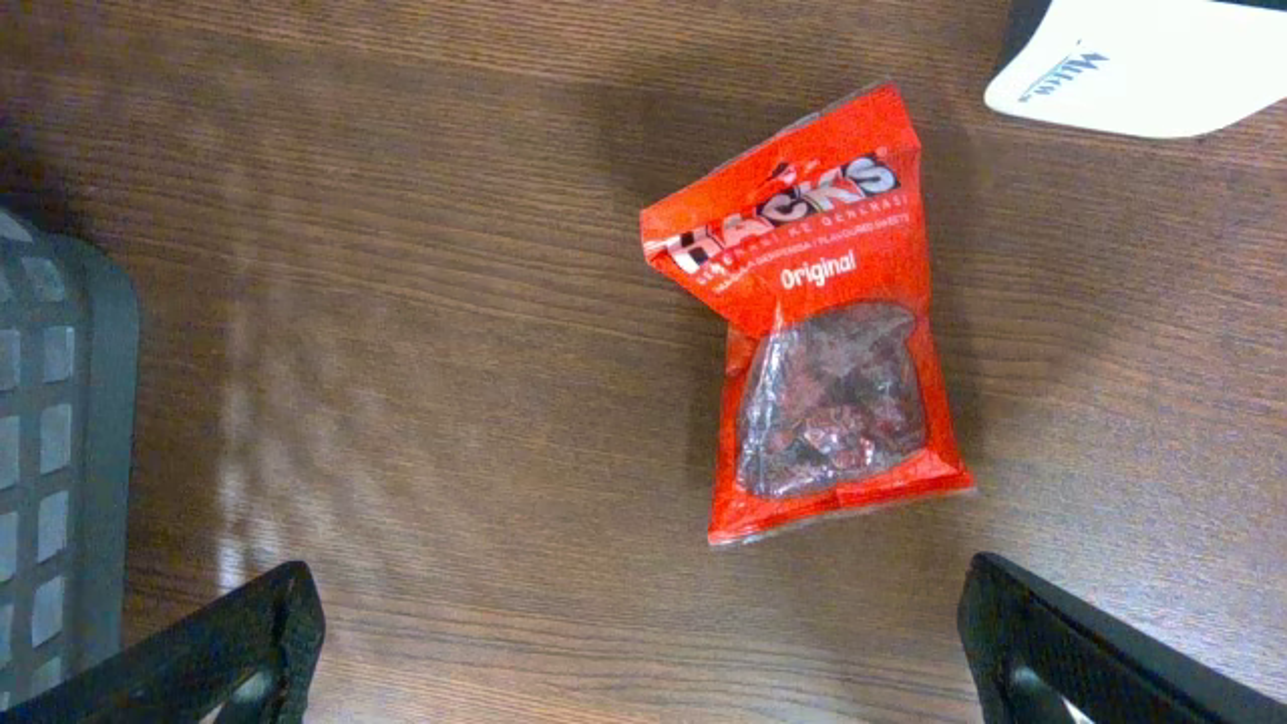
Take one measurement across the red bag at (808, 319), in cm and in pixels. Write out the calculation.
Physical size ≈ 14.5 cm
Edge pixels: (769, 142), (851, 509)
Size in pixels = √((851 − 769)² + (509 − 142)²) = 376 px
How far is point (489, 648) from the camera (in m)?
0.307
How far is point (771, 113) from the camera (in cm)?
27.0
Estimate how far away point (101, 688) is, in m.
0.060
